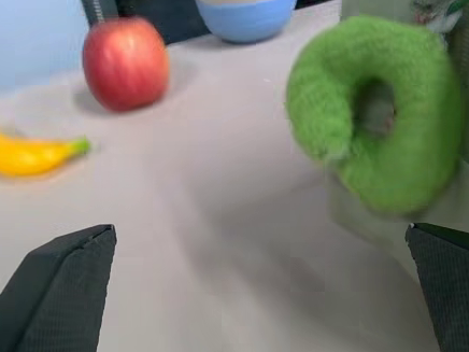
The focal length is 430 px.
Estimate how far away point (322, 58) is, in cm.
13.3
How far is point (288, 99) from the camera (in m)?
0.141
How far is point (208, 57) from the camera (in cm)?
51.4
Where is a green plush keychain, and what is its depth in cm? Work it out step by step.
Location: (397, 170)
Endpoints: (310, 41), (455, 166)
Size in the image = √((455 - 310)² + (166 - 41)²) = 191 px
Real size ≈ 6.0 cm
Depth = focal length × real size / size in the image = 430 × 6.0 / 191 = 13.5 cm
